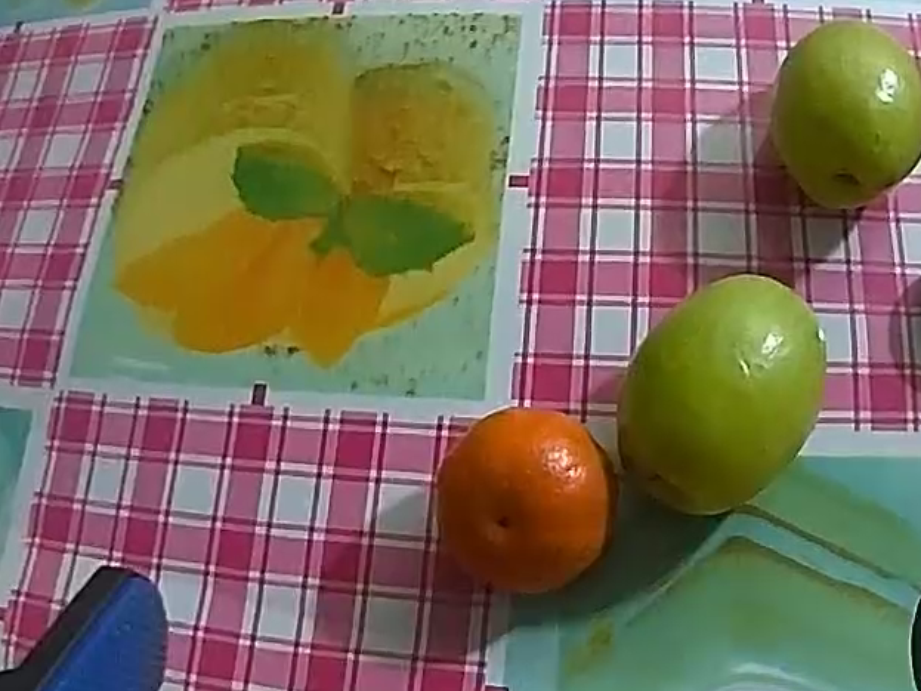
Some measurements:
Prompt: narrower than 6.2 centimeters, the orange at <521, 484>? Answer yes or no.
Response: yes

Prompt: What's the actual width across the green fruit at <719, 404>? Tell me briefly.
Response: Best guess: 4.9 centimeters.

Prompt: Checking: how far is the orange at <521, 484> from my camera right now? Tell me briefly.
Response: I'd estimate 16.8 centimeters.

